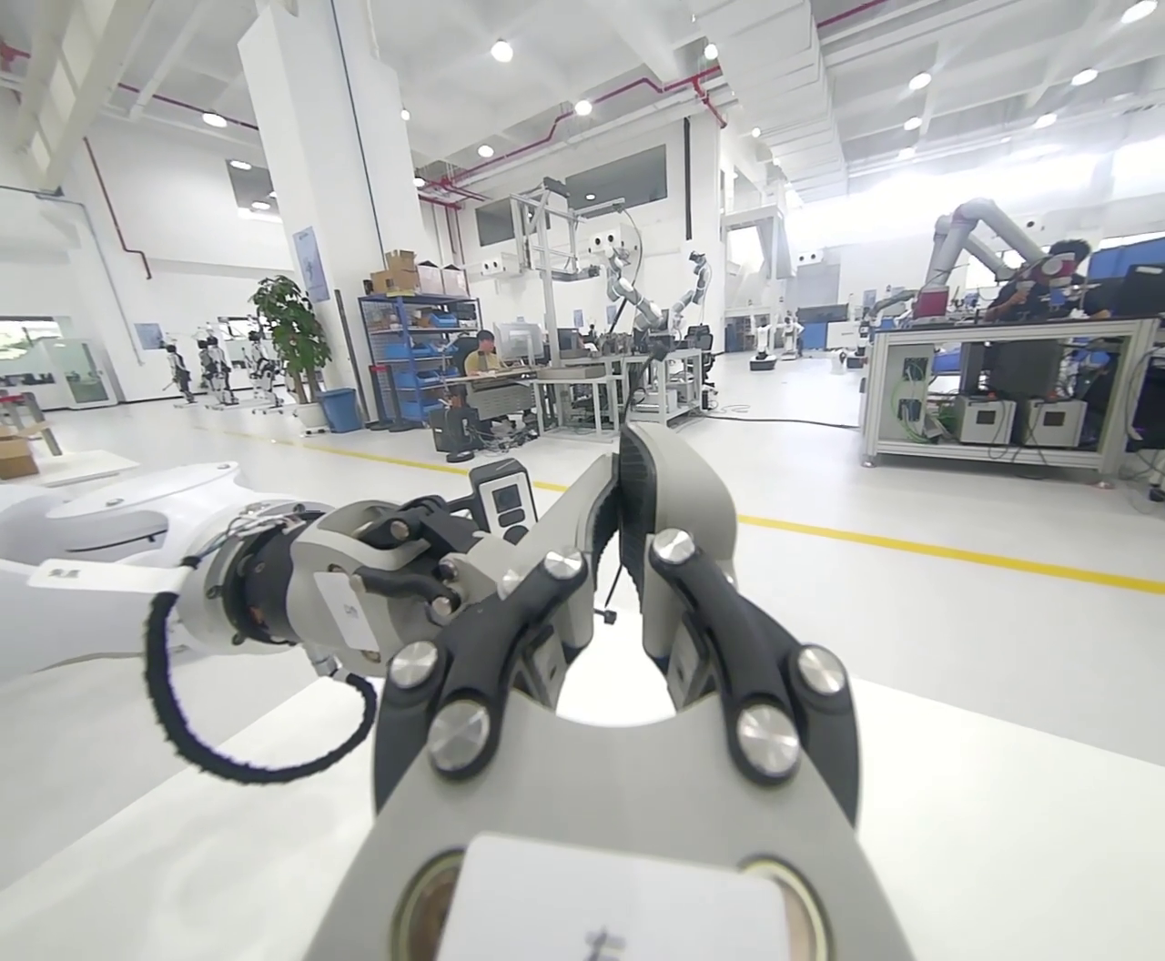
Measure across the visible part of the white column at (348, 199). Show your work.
Actual span: about 124.8 cm
Opposite edges: (282, 216), (412, 183)
Span in the image = sqrt((412 - 282)^2 + (216 - 183)^2) = 134 px
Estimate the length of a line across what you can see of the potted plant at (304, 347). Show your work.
Actual span: about 47.8 cm
Opposite edges: (280, 357), (325, 339)
Span in the image = sqrt((325 - 280)^2 + (357 - 339)^2) = 48 px
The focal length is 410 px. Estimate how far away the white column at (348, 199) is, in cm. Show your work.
Distance from the camera = focal length * actual span / span in the image = 410 * 124.8 / 134 = 381.9 cm
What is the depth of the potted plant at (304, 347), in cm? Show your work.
Distance from the camera = focal length * actual span / span in the image = 410 * 47.8 / 48 = 408.3 cm
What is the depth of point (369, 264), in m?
4.055
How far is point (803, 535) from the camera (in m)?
2.033
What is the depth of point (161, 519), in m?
0.209
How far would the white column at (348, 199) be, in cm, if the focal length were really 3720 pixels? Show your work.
Distance from the camera = focal length * actual span / span in the image = 3720 * 124.8 / 134 = 3464.6 cm
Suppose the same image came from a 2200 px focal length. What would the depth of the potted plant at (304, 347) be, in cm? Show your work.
Distance from the camera = focal length * actual span / span in the image = 2200 * 47.8 / 48 = 2190.8 cm
